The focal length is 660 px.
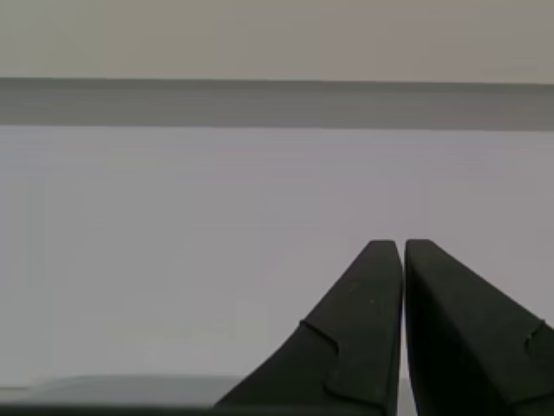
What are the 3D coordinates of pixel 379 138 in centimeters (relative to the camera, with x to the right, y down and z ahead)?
(7.5, -5.0, 47.6)

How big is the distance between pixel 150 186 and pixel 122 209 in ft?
0.10

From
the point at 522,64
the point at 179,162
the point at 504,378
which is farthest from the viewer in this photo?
the point at 179,162

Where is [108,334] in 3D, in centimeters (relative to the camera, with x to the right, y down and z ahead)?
(-13.5, 10.1, 55.9)

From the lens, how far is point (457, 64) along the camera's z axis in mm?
403

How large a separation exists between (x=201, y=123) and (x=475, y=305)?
41.3cm

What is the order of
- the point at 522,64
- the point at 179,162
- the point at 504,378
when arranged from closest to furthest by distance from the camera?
the point at 504,378, the point at 522,64, the point at 179,162

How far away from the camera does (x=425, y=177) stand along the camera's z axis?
1.597ft

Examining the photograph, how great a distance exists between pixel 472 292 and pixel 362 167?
0.41 meters

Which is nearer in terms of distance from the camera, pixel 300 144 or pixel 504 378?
pixel 504 378

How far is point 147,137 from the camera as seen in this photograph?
48.4cm

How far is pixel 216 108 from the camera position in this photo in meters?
0.47

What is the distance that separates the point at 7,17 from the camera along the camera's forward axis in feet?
1.33

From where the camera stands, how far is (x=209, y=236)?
0.52 m

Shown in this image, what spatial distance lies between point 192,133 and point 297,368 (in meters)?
0.43

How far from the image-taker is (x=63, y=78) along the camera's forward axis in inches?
18.20

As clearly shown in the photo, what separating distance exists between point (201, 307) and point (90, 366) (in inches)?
4.35

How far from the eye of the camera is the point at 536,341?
0.223 ft

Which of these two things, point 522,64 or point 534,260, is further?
point 534,260

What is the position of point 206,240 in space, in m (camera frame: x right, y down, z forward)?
(-0.053, 0.024, 0.518)

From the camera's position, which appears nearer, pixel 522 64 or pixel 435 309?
pixel 435 309

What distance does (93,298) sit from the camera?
0.55 metres

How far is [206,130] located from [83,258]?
0.14 metres
